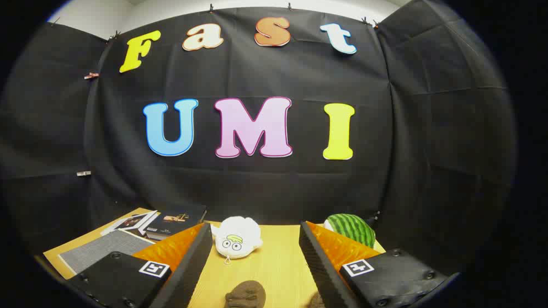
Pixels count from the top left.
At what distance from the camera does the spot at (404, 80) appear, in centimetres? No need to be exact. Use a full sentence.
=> The camera is separated from the spot at (404, 80) by 74 cm.
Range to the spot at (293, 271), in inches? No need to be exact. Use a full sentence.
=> The distance from the camera to the spot at (293, 271) is 17 in.
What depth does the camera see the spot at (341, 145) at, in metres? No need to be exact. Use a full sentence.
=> The spot at (341, 145) lies at roughly 0.86 m from the camera.
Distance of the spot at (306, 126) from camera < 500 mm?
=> no
